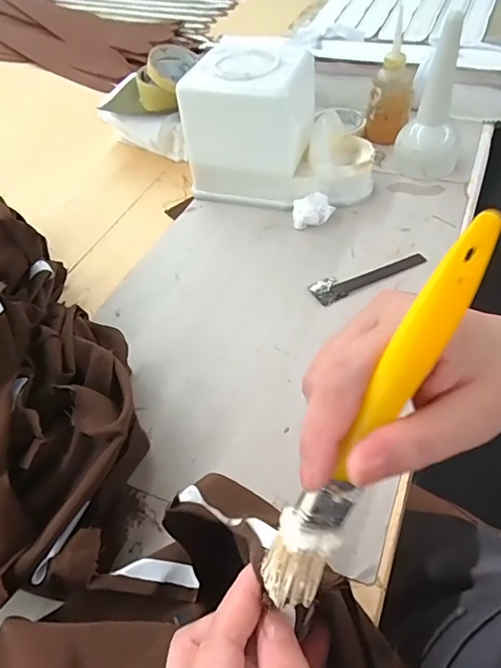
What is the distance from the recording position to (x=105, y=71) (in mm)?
959

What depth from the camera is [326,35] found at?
0.899 meters

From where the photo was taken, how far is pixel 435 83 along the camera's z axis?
0.675 metres

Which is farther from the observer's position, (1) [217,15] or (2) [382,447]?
(1) [217,15]

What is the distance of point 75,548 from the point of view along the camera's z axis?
1.068 ft

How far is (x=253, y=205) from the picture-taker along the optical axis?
2.133 ft

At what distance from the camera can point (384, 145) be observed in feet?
2.399

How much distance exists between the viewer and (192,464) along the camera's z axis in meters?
0.423

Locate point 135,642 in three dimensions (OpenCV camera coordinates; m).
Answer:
(-0.066, 0.177, 0.269)

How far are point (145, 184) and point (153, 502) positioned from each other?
49.4cm

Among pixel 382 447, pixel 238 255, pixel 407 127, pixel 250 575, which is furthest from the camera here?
pixel 407 127

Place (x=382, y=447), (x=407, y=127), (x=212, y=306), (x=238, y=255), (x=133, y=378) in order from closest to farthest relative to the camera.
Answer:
(x=382, y=447), (x=133, y=378), (x=212, y=306), (x=238, y=255), (x=407, y=127)

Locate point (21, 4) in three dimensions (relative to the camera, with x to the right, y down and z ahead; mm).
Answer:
(-542, -779, 1103)

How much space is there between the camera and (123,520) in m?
0.390

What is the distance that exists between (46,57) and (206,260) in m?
0.758

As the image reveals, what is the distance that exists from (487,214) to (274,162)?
1.619 feet

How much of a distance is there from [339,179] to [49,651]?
1.849 ft

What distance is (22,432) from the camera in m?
0.353

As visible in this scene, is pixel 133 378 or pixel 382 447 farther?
pixel 133 378

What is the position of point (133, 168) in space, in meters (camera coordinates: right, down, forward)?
(-0.189, -0.266, 0.751)

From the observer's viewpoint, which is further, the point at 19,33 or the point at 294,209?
the point at 19,33

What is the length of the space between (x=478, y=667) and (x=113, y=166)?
77.9 cm

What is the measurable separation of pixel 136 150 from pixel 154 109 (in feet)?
0.273
